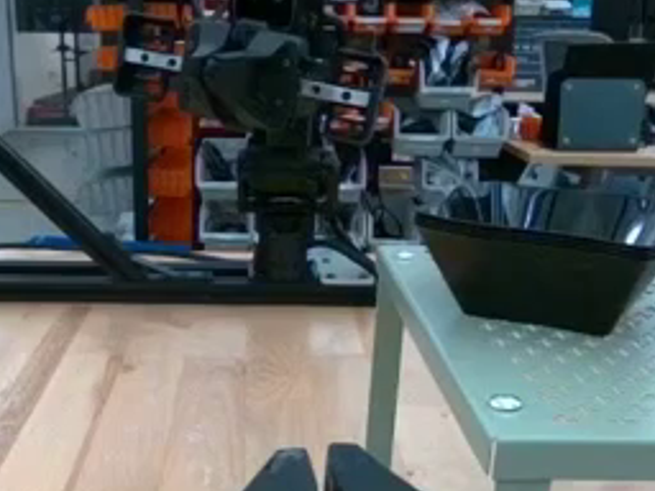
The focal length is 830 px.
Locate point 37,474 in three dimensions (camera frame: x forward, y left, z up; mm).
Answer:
(445, 165, -129)

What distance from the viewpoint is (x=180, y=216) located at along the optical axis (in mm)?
2711

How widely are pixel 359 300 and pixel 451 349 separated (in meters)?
0.48

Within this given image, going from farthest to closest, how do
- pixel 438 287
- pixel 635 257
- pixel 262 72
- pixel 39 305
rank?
1. pixel 39 305
2. pixel 262 72
3. pixel 438 287
4. pixel 635 257

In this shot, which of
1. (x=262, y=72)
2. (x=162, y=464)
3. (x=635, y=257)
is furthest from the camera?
(x=262, y=72)

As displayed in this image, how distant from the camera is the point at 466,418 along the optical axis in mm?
253

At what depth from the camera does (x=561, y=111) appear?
2.46 metres

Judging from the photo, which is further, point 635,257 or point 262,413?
point 262,413

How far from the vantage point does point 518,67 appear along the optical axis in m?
2.61

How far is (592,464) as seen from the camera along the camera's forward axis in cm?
23.2

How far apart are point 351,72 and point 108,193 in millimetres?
2482

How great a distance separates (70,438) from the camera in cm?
48.9

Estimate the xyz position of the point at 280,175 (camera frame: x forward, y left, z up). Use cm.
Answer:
(73.0, 4.3, 5.9)

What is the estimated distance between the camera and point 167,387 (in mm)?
575

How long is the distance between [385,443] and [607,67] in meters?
2.21

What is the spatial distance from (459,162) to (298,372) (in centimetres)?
197.2

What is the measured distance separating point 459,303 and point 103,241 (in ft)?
1.60

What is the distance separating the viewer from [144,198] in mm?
2747

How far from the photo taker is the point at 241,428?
52.0 centimetres

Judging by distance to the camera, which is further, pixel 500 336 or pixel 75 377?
pixel 75 377

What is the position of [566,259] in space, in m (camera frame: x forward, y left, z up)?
(0.308, -0.083, -0.006)

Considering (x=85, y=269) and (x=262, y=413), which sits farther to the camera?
(x=85, y=269)

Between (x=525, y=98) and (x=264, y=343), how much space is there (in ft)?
6.88
